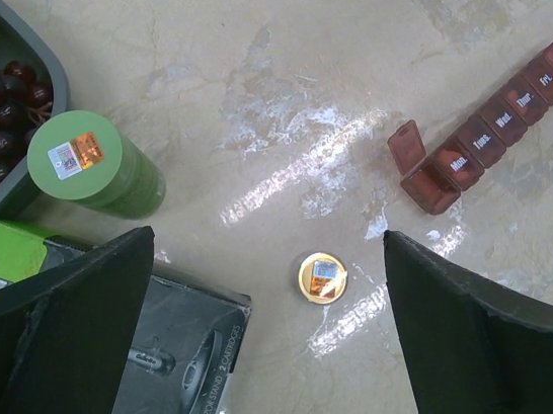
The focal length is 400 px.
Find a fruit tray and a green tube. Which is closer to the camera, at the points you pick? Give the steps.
Fruit tray: at (4, 38), depth ≈ 30.9 cm
Green tube: at (83, 163), depth ≈ 20.6 cm
Depths: 20.6 < 30.9
Closer to the camera: green tube
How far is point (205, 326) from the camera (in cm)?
24.3
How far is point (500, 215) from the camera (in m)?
0.331
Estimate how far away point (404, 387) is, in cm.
29.5
